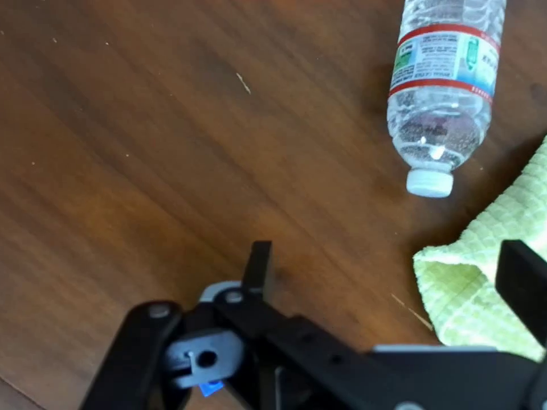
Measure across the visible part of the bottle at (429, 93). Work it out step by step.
Physical size ≈ 6.1 cm
Endpoints: (390, 88), (491, 101)
Size in the image = √((491 − 390)² + (101 − 88)²) = 102 px
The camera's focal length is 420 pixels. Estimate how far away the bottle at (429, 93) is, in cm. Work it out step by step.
Depth = focal length × physical size / size in the image = 420 × 6.1 / 102 = 25.1 cm
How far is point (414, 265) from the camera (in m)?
0.291
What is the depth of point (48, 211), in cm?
23.9
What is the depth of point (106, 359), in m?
0.091
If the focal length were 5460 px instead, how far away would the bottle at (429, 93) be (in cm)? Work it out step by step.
Depth = focal length × physical size / size in the image = 5460 × 6.1 / 102 = 326.5 cm
